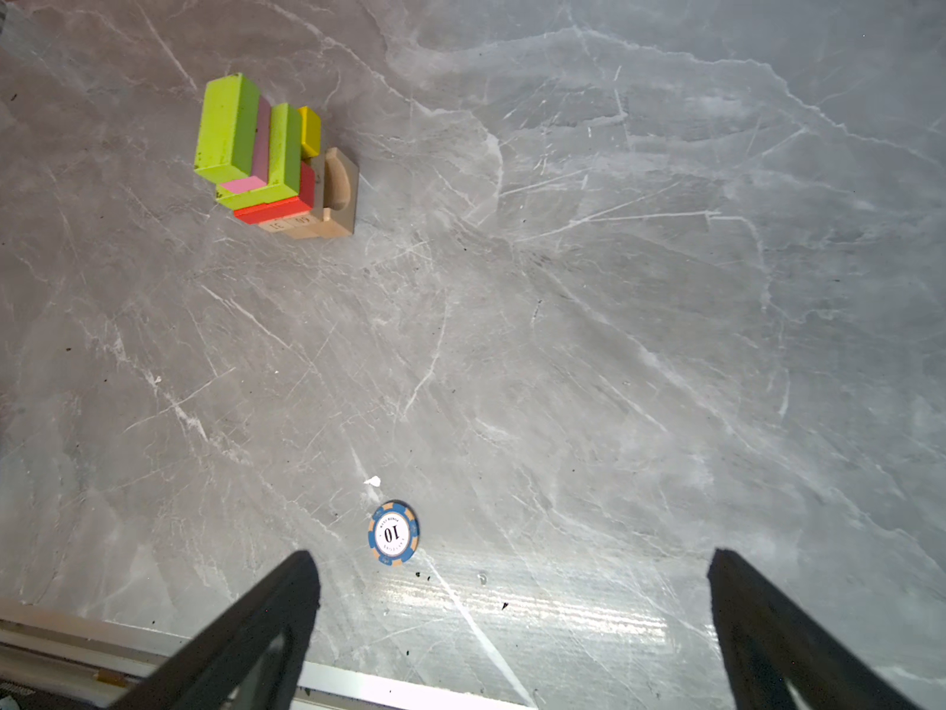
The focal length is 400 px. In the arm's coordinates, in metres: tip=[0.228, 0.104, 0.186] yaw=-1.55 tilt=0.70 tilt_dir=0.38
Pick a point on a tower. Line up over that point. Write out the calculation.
Tower: pixel (271, 160)
Spot straight below the gripper: (583, 477)
Offset right in the picture ≈ -0.197 m
Offset up in the picture ≈ 0.199 m
Picture right, in the arm's axes = (cos(yaw), sin(yaw)) = (cos(-1.55), sin(-1.55)) = (0.021, -1.000)
Picture up, in the arm's axes = (-sin(yaw), cos(yaw)) = (1.000, 0.021)
Move = offset right × picture right + offset up × picture up = -0.197 × (0.021, -1.000) + 0.199 × (1.000, 0.021) = (0.195, 0.201) m
New position = tip + move = (0.228, 0.104) + (0.195, 0.201) = (0.423, 0.305) m
Distance to move = √(0.195² + 0.201²) = 0.280 m
Lined up already (within 0.02 m)? 0.280 ≥ 0.02, so no
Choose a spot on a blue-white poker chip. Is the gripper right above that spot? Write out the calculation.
Blue-white poker chip: pixel (394, 533)
Spot straight below the gripper: (583, 477)
Offset right in the picture ≈ -0.135 m
Offset up in the picture ≈ -0.040 m
Picture right, in the arm's axes = (cos(yaw), sin(yaw)) = (cos(-1.55), sin(-1.55)) = (0.021, -1.000)
Picture up, in the arm's axes = (-sin(yaw), cos(yaw)) = (1.000, 0.021)
Move = offset right × picture right + offset up × picture up = -0.135 × (0.021, -1.000) + (-0.040) × (1.000, 0.021) = (-0.043, 0.134) m
New position = tip + move = (0.228, 0.104) + (-0.043, 0.134) = (0.185, 0.238) m
Distance to move = √((-0.043)² + 0.134²) = 0.141 m
Lined up (within 0.02 m)? 0.141 ≥ 0.02, so no
